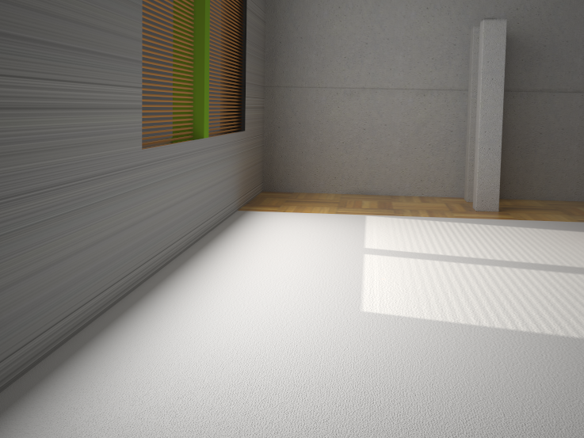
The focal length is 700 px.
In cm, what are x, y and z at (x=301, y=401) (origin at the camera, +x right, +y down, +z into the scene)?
(3, 55, 216)

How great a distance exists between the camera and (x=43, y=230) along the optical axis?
242cm

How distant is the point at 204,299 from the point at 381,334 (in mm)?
885

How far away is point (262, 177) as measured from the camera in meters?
7.27

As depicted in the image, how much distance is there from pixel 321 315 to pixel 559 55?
4938mm

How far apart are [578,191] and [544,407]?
5.32m

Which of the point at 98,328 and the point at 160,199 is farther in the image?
the point at 160,199

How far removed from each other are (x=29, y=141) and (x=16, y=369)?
0.73 metres

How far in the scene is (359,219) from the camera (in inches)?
221

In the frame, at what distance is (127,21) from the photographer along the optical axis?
10.2 feet

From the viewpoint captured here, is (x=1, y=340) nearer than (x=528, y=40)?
Yes

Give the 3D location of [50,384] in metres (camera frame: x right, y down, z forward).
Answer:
(-0.76, 0.52, 2.27)

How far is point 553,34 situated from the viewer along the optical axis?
22.1 feet

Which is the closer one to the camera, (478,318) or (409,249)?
(478,318)

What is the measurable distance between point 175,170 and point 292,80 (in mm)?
3364

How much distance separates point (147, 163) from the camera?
3.50m

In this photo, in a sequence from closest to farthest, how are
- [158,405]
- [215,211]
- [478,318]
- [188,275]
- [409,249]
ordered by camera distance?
[158,405]
[478,318]
[188,275]
[409,249]
[215,211]

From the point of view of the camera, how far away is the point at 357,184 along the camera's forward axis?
23.6 ft

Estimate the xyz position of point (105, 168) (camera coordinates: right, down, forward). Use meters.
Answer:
(-0.78, -0.21, 2.95)

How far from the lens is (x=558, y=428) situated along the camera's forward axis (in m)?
2.00

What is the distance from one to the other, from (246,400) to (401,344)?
749 mm

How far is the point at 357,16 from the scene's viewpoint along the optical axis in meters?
6.92

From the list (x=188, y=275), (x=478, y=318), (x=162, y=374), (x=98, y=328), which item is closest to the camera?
(x=162, y=374)
